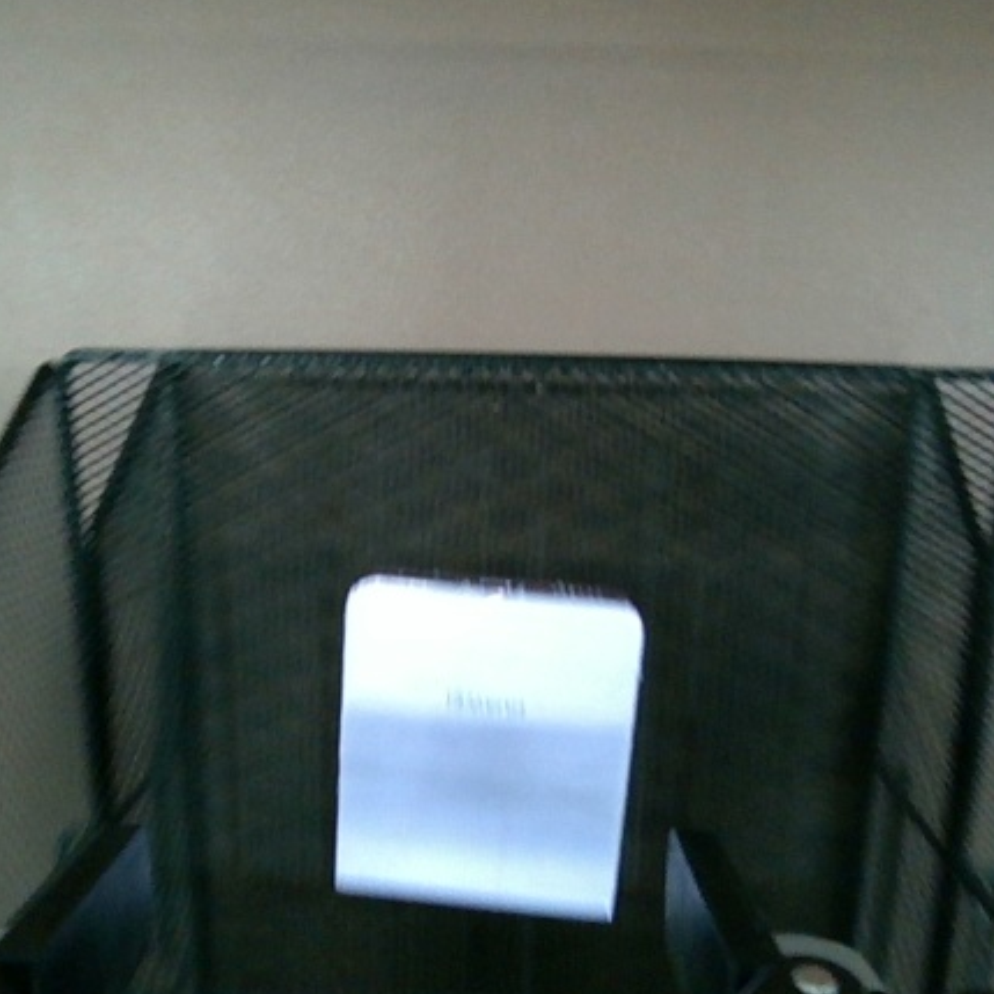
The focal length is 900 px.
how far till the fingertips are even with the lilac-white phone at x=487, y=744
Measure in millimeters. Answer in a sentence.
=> The axial distance from the jaws to the lilac-white phone at x=487, y=744 is 64 mm.
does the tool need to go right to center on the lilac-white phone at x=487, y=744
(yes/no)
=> Yes
